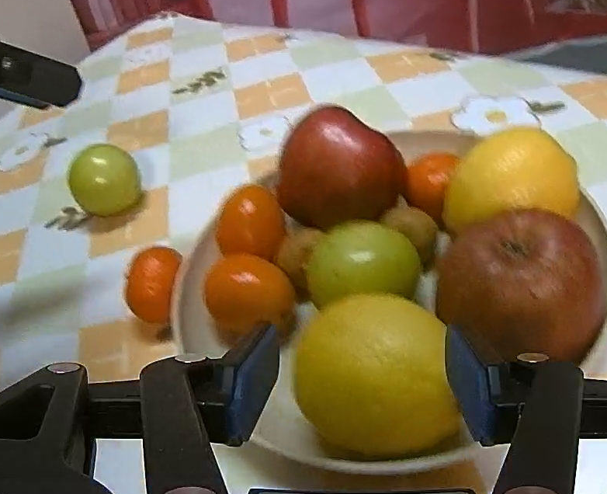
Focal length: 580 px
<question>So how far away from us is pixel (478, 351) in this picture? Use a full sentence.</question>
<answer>The depth of pixel (478, 351) is 111 mm.</answer>
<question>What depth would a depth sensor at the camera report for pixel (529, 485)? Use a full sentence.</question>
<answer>The photo places pixel (529, 485) at a depth of 61 mm.</answer>
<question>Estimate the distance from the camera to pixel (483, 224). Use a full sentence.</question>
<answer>Measured from the camera, pixel (483, 224) is 207 mm away.</answer>
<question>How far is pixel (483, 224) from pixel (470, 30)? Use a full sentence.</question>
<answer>The actual distance between pixel (483, 224) and pixel (470, 30) is close to 821 mm.</answer>
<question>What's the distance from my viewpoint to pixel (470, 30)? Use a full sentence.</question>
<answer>Seen from the camera, pixel (470, 30) lies at a depth of 912 mm.</answer>
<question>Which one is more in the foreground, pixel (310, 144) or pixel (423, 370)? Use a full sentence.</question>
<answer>Measured from the camera, the closer of pixel (310, 144) and pixel (423, 370) is pixel (423, 370).</answer>
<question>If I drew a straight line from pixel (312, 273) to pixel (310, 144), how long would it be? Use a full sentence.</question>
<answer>The distance from pixel (312, 273) to pixel (310, 144) is 64 mm.</answer>
